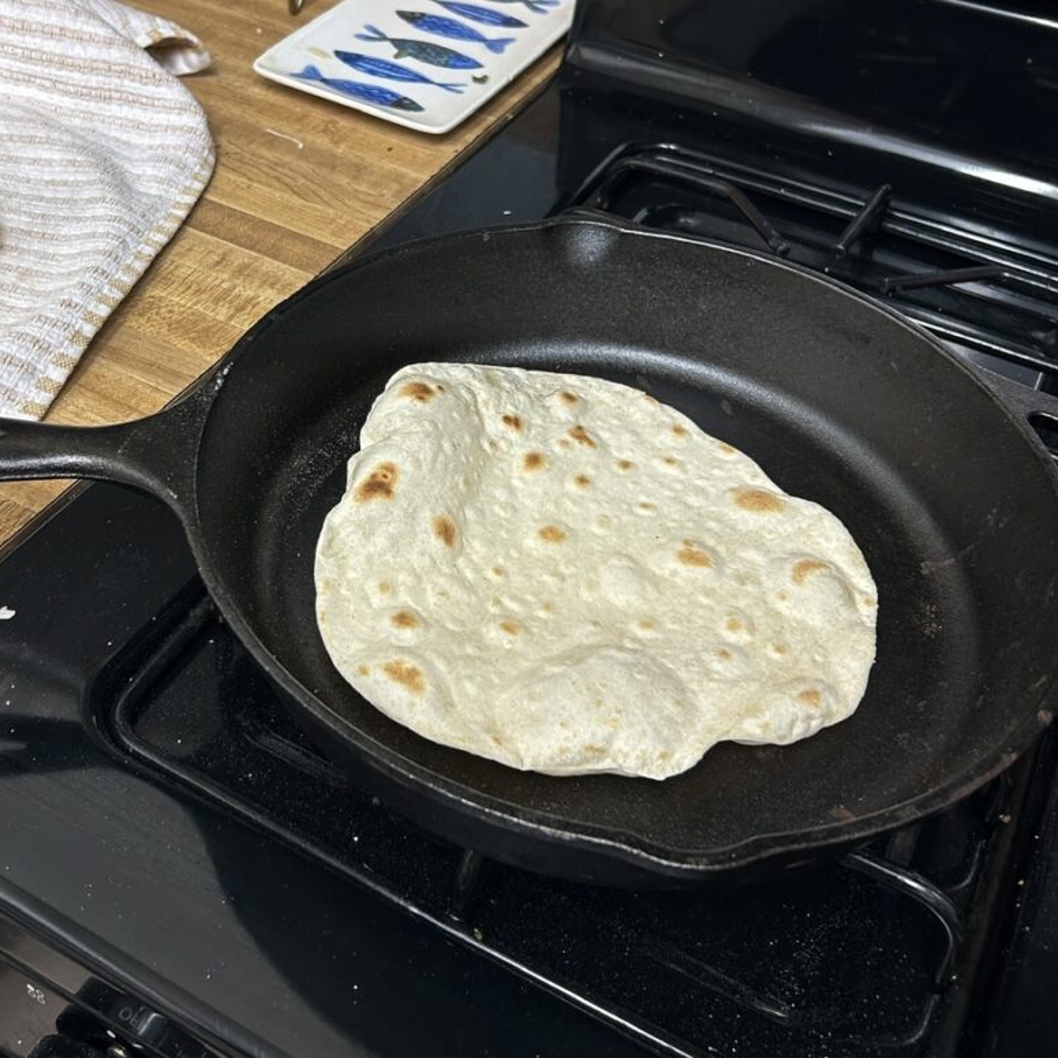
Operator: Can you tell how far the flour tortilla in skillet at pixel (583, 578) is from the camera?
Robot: 724mm.
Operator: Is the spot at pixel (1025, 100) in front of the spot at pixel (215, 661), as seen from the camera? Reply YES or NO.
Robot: NO
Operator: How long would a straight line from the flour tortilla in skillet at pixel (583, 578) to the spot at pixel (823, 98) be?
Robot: Close to 361mm.
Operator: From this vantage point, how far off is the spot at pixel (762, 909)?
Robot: Its depth is about 650mm.
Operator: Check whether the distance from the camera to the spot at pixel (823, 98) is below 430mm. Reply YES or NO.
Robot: NO
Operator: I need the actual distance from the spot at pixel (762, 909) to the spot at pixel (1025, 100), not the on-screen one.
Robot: roughly 446mm
